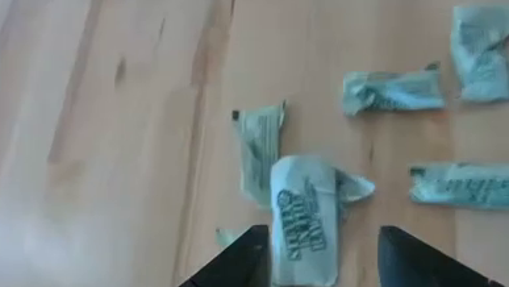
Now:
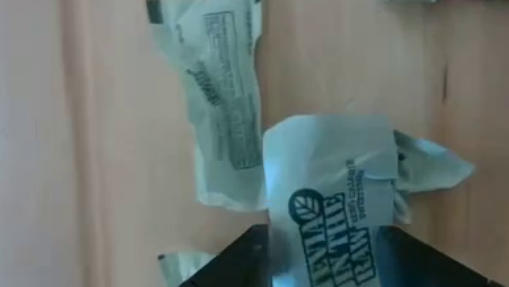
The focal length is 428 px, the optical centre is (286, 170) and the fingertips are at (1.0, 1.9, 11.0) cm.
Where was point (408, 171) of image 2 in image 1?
[346, 191]
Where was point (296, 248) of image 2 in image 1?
[278, 221]
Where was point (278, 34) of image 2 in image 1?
[292, 129]
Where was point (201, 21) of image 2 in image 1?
[256, 119]
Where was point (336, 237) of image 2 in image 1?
[299, 219]
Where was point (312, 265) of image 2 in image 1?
[286, 232]
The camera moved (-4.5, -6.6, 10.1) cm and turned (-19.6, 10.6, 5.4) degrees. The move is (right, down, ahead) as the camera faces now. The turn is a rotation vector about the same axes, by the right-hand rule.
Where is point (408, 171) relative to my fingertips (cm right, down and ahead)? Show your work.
Match in image 1: (346, 191)
Lens distortion: small
Without the rotation = (346, 191) rotated by (19.6, -10.6, -5.4) degrees = (261, 39)
Parallax in x = 261 − 408 = -147 px
Pixels from centre = 261 − 286 = -25 px
Depth = (focal length × move right − pixels from centre × move ahead) ÷ parallax = (428 × (-4.5) − (-25) × 10.1) ÷ (-147) = (-1926 − (-252.5)) ÷ (-147) = -1673.5 ÷ (-147) = 11.4 cm
Right of the camera = (x − centre x) × depth ÷ focal length = (408 − 286) × 11.4 ÷ 428 = 3.2 cm
Down from the camera = (y − centre y) × depth ÷ focal length = (171 − 170) × 11.4 ÷ 428 = 0.0 cm
Offset = (right, down, depth) − fingertips = (3.2, 0.0, 11.4) − (1.0, 1.9, 11.0) = (2.2, -1.9, 0.4) cm
Would the fingertips close on that exact spot? maybe
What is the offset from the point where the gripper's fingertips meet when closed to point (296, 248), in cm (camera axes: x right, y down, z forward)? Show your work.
Match in image 1: (278, 221)
Lens distortion: small
Without the rotation = (278, 221) rotated by (19.6, -10.6, -5.4) degrees = (194, 77)
Parallax in y = 77 − 248 = -171 px
Pixels from centre = 77 − 170 = -93 px
Depth = (focal length × move down − pixels from centre × move ahead) ÷ parallax = (428 × (-6.6) − (-93) × 10.1) ÷ (-171) = (-2824.8 − (-939.3)) ÷ (-171) = -1885.5 ÷ (-171) = 11.0 cm
Right of the camera = (x − centre x) × depth ÷ focal length = (296 − 286) × 11.0 ÷ 428 = 0.3 cm
Down from the camera = (y − centre y) × depth ÷ focal length = (248 − 170) × 11.0 ÷ 428 = 2.0 cm
Offset = (right, down, depth) − fingertips = (0.3, 2.0, 11.0) − (1.0, 1.9, 11.0) = (-0.7, 0.1, 0.0) cm
Would the fingertips close on that exact spot? yes
